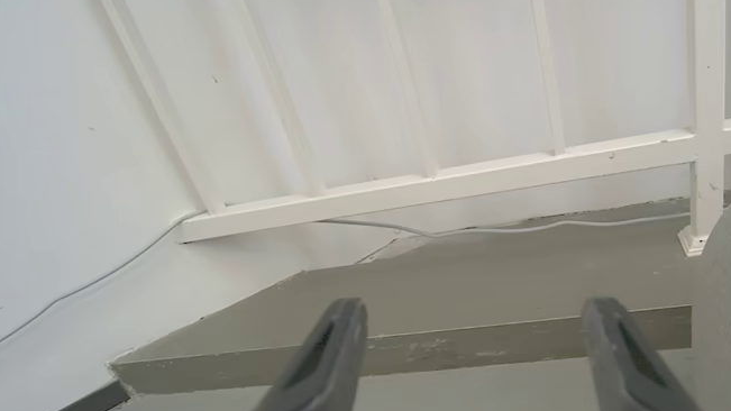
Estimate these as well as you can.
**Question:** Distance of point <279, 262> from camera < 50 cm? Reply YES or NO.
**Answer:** NO

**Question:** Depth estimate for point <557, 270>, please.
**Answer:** 83.7 cm

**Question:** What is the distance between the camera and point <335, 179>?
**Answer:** 112.9 cm

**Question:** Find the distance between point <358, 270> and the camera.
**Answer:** 106.5 cm

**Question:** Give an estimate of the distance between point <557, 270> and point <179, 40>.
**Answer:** 70.3 cm

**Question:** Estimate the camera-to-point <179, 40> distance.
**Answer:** 95.5 cm

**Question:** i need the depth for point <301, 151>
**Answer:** 89.7 cm

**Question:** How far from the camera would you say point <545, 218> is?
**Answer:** 102.0 cm

